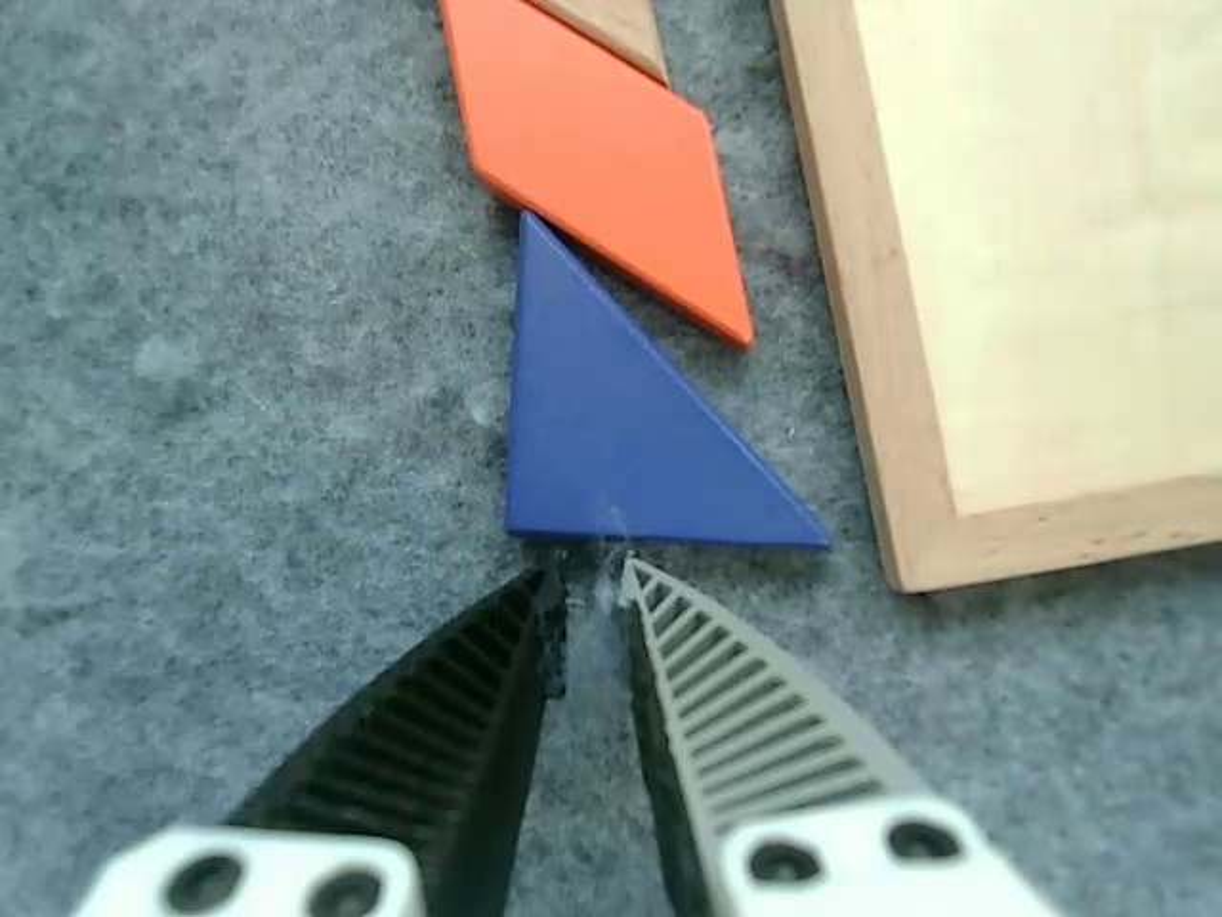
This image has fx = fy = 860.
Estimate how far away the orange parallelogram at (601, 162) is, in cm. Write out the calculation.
Real span ~ 2.5 cm
Edge pixels: (560, 229), (654, 80)
Span in the image = sqrt((654 - 560)**2 + (229 - 80)**2) = 176 px
Distance from the camera = focal length * real span / span in the image = 860 * 2.5 / 176 = 12.2 cm
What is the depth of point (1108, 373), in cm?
12.6
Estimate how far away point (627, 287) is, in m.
0.132
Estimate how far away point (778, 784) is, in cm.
8.1
